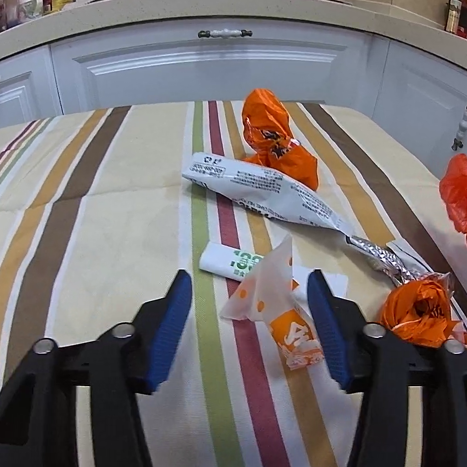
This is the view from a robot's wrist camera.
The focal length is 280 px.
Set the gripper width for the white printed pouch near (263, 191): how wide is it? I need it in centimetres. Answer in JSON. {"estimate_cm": 3.4}
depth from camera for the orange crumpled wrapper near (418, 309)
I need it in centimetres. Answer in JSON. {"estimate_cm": 12.3}
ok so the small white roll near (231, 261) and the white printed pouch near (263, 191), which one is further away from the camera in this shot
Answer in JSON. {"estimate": "white printed pouch"}
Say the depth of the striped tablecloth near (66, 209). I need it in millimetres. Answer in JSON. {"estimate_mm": 202}
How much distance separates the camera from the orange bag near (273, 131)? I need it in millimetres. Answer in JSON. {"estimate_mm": 224}
